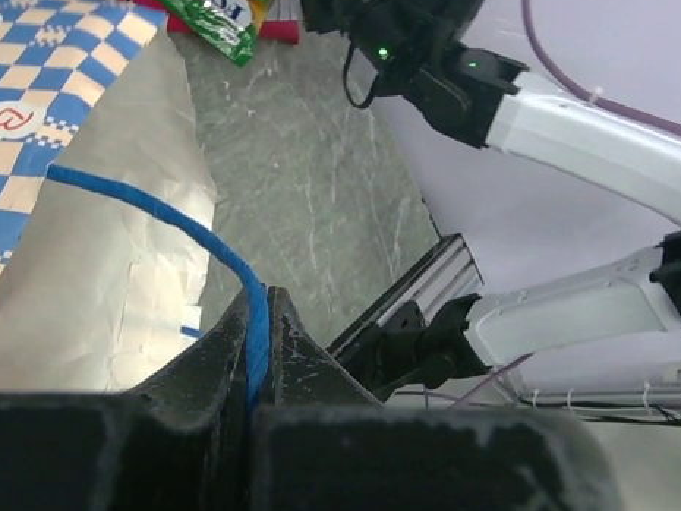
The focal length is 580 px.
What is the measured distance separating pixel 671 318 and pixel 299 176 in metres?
0.40

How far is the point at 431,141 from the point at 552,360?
1.308 ft

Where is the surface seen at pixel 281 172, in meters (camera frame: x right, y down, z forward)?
(-0.069, -0.098, 0.668)

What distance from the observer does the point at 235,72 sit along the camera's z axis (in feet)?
2.11

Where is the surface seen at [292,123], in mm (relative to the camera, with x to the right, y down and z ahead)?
(-60, -163, 699)

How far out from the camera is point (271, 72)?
27.21 inches

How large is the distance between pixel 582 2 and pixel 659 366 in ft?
1.70

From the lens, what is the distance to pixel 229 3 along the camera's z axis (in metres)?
0.57

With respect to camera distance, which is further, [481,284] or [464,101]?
[481,284]

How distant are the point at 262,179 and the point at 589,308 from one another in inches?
13.93

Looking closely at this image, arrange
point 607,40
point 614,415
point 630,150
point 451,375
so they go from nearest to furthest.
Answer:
1. point 630,150
2. point 451,375
3. point 607,40
4. point 614,415

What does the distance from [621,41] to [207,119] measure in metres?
0.50

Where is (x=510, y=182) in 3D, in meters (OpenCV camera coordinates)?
(0.246, -0.108, 0.855)

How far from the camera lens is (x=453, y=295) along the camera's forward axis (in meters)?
0.89

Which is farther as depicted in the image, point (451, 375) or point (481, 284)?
point (481, 284)

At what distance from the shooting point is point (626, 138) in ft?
1.42

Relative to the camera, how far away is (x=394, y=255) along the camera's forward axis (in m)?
0.80

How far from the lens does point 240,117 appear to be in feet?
2.09

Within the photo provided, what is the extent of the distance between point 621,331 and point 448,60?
274mm

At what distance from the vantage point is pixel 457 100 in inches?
17.84

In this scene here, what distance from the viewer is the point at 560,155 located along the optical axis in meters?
0.46

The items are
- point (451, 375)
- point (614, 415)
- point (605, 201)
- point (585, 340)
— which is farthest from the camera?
point (614, 415)

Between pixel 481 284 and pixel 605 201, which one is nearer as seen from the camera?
pixel 605 201
